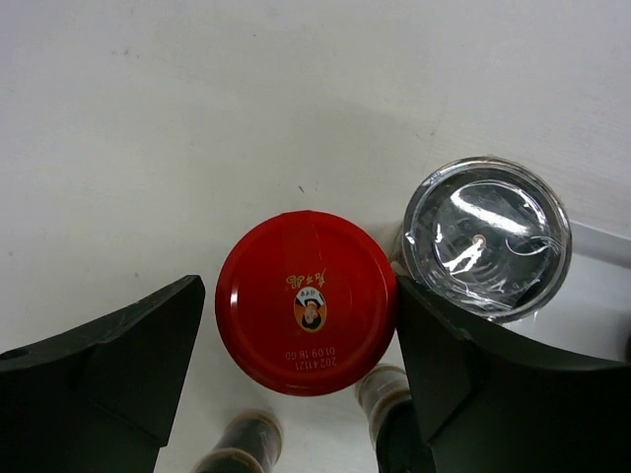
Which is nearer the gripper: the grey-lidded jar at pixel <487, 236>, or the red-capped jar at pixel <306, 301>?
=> The red-capped jar.
